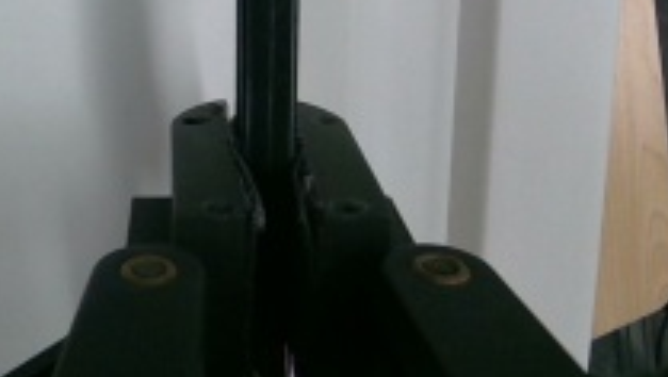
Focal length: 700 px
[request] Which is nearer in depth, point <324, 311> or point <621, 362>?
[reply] Point <324, 311>, by the look of it.
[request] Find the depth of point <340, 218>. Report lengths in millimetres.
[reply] Maybe 79 mm.
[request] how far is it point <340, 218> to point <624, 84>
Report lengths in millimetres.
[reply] About 389 mm apart.
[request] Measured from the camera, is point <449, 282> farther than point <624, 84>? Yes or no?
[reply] no
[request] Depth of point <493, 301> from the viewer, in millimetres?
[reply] Approximately 73 mm.
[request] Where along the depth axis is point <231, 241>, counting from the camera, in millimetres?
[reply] Around 78 mm.
